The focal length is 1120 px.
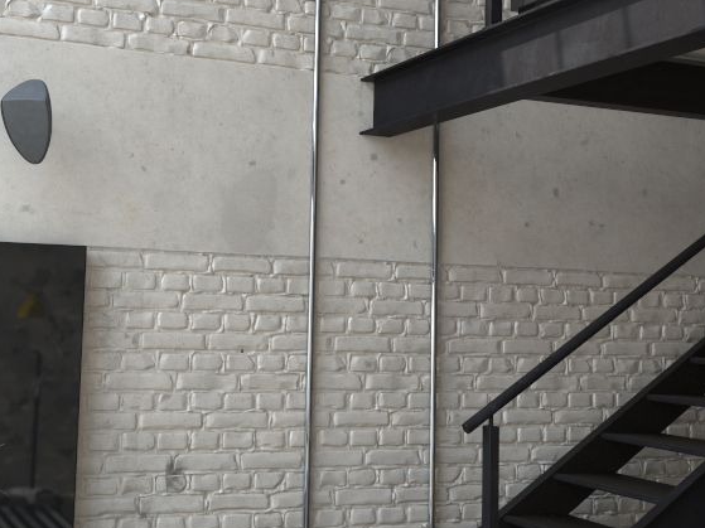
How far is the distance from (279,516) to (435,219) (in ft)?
4.58

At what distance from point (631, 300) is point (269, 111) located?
1597mm

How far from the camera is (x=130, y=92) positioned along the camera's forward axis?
169 inches

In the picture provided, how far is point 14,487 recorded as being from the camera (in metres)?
3.97

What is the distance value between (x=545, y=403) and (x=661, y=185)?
1.22 meters

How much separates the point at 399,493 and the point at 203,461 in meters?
0.88

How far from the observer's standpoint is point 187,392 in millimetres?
4369

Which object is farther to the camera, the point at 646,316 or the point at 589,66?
the point at 646,316

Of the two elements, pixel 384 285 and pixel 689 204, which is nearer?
pixel 384 285

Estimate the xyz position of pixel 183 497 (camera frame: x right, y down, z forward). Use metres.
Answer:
(-0.66, 0.90, 4.35)

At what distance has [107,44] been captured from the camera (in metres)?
4.26

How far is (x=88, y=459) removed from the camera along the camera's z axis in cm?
419

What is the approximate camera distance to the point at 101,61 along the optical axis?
424 centimetres

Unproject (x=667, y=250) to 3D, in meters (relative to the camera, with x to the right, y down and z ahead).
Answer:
(1.49, -0.07, 5.42)

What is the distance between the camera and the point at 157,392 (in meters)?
4.31

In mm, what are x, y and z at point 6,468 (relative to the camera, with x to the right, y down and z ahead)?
(-1233, 729, 3964)

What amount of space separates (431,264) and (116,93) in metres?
1.53

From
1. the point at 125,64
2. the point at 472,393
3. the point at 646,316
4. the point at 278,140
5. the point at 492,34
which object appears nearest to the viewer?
the point at 492,34

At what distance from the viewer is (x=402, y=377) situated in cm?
479

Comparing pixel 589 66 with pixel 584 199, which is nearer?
pixel 589 66

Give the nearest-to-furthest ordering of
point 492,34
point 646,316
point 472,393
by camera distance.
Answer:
point 492,34
point 472,393
point 646,316

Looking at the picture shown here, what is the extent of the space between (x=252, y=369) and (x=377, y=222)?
0.83m

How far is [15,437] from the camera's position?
398cm
